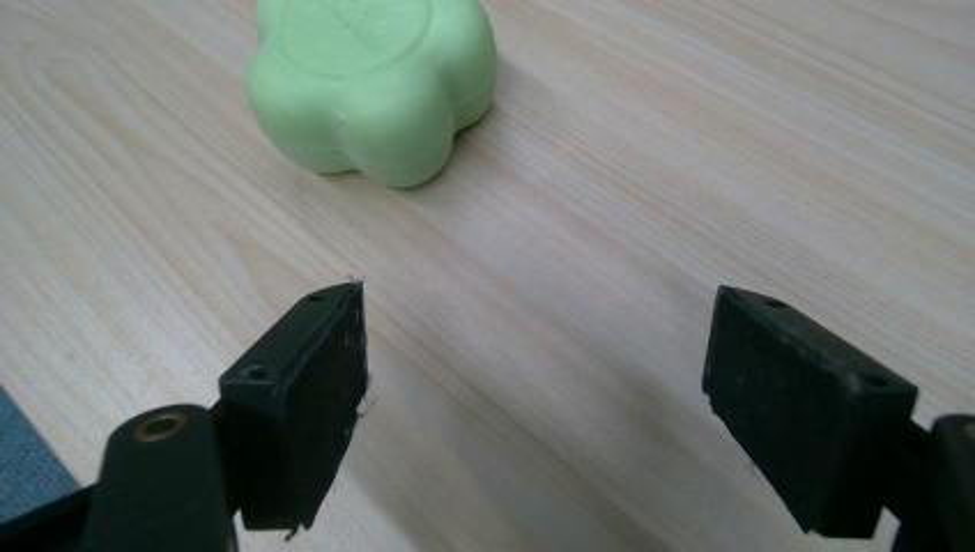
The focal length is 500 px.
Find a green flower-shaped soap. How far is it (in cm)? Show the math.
Pixel: (371, 74)
Endpoints: (249, 93), (493, 93)
Size in the image = 493 − 249 = 244 px
Actual size ≈ 6.2 cm
Distance from the camera = focal length × actual size / size in the image = 500 × 6.2 / 244 = 12.7 cm
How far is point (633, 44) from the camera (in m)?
0.161
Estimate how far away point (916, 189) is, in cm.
13.8
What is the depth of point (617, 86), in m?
0.155
